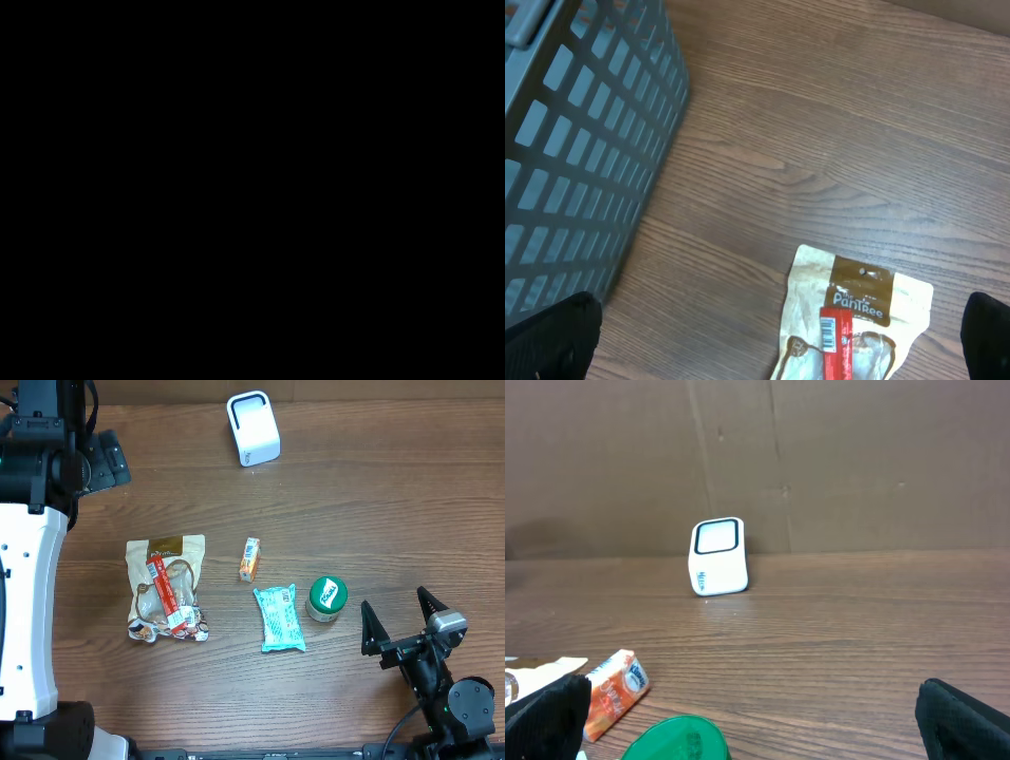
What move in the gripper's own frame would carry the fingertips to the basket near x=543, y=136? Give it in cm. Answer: Left 13.4 centimetres, then up 1.4 centimetres, then forward 11.9 centimetres.
